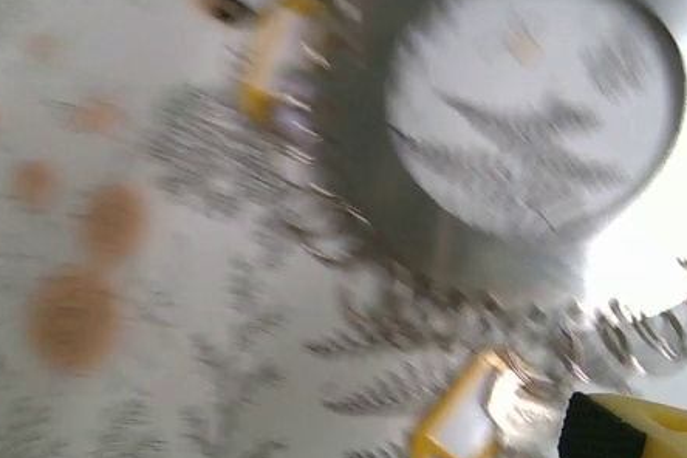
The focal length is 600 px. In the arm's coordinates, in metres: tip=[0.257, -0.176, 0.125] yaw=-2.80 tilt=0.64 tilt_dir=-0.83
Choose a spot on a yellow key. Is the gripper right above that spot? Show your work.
Yellow key: pixel (458, 420)
Where the gripper would land: (358, 351)
Offset right in the picture ~ 0.031 m
Offset up in the picture ~ -0.021 m
Picture right, in the arm's axes = (cos(yaw), sin(yaw)) = (cos(-2.80), sin(-2.80)) = (-0.942, -0.335)
Picture up, in the arm's axes = (-sin(yaw), cos(yaw)) = (0.335, -0.942)
Move = offset right * picture right + offset up * picture up = 0.031 * (-0.942, -0.335) + (-0.021) * (0.335, -0.942) = (-0.036, 0.009) m
Goal = tip + move = (0.257, -0.176) + (-0.036, 0.009) = (0.221, -0.167) m
Length of the move = sqrt((-0.036)**2 + 0.009**2) = 0.037 m
Lined up (within 0.02 m)? 0.037 >= 0.02, so no
